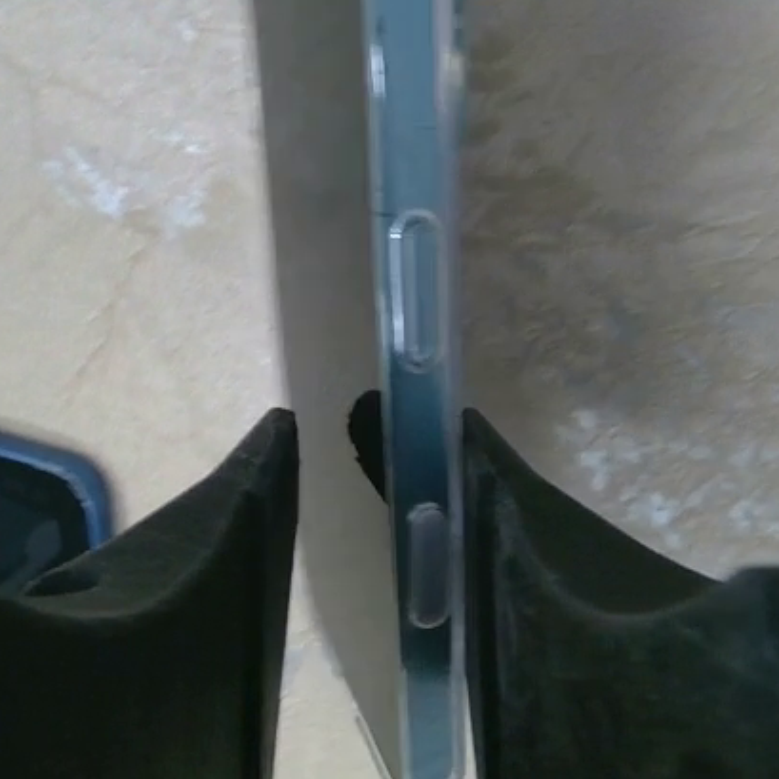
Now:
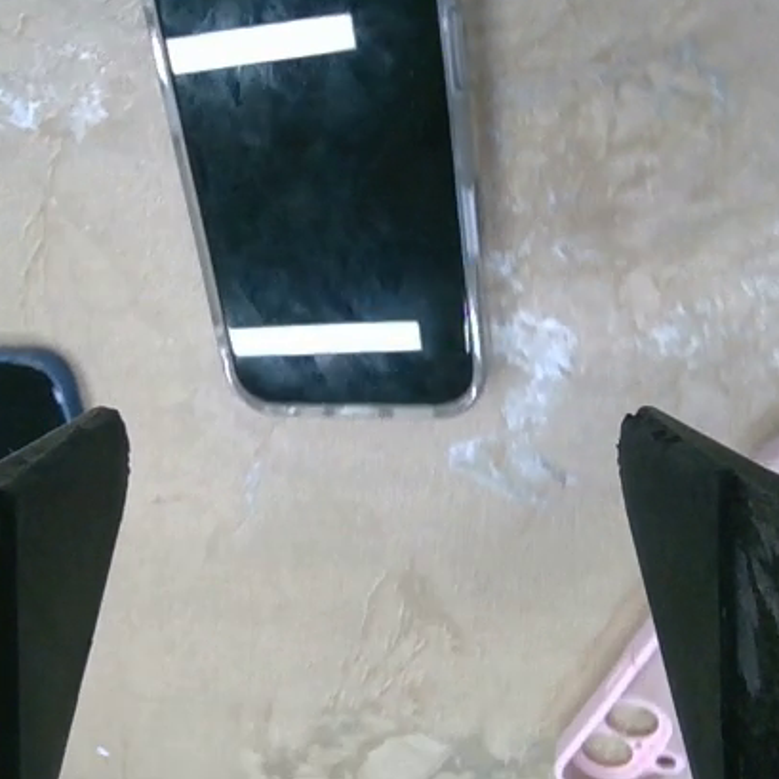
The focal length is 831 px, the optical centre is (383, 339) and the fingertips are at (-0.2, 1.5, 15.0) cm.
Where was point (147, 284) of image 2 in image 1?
[214, 420]
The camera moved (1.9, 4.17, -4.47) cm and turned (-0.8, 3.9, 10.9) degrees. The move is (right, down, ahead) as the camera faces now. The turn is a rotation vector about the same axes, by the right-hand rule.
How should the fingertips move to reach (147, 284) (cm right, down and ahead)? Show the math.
In image 1: (214, 420)
Lens distortion: small
Without the rotation = (214, 420) rotated by (0.8, -3.9, -10.9) degrees = (172, 446)
Disparity in y = 446 − 284 = 162 px
Pixels from centre = 446 − 339 = 107 px
Depth = (focal length × move down − pixels from centre × move ahead) ÷ disparity = (831 × 4.17 − 107 × (-4.47)) ÷ 162 = (3465.27 − (-478.29)) ÷ 162 = 3943.56 ÷ 162 = 24.3 cm
Right of the camera = (x − centre x) × depth ÷ focal length = (147 − 383) × 24.3 ÷ 831 = -6.9 cm
Down from the camera = (y − centre y) × depth ÷ focal length = (284 − 339) × 24.3 ÷ 831 = -1.6 cm
Offset = (right, down, depth) − fingertips = (-6.9, -1.6, 24.3) − (-0.2, 1.5, 15.0) = (-6.7, -3.1, 9.3) cm
Would the fingertips close on that exact spot? no
